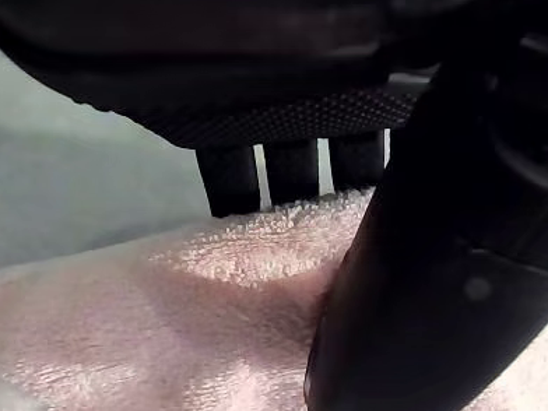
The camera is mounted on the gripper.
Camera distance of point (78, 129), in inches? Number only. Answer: 11.6
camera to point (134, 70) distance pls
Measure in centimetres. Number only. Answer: 5.9
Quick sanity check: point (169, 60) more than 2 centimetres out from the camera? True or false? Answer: True.
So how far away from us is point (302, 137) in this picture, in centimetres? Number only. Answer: 8.3
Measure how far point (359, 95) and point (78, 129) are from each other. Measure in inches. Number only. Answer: 10.5
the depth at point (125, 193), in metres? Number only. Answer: 0.286
